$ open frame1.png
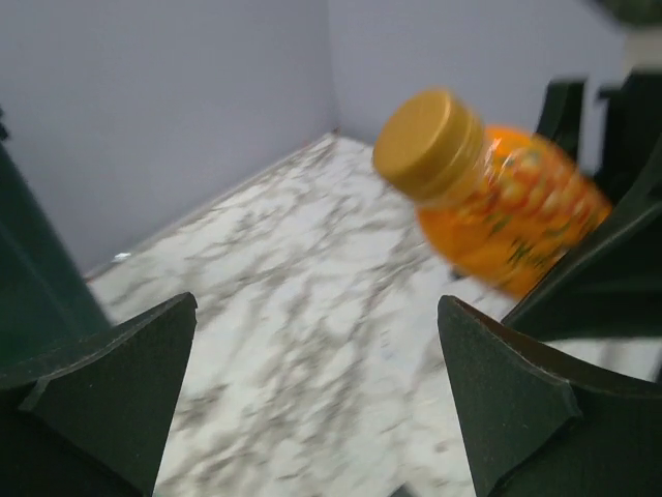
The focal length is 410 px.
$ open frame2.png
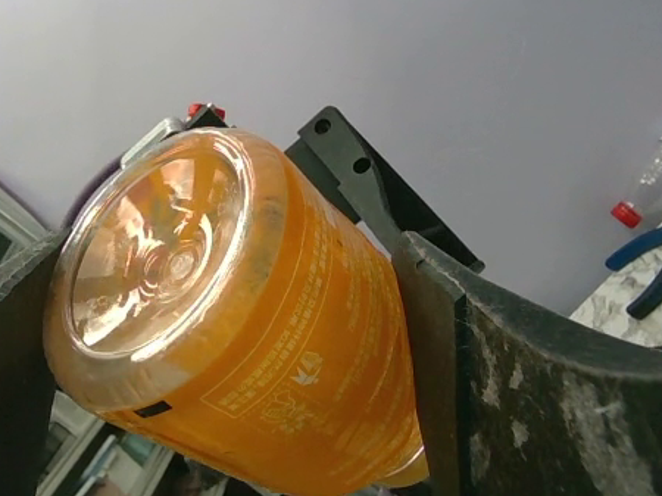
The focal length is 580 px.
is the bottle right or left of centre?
Left.
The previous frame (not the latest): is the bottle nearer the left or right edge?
Right.
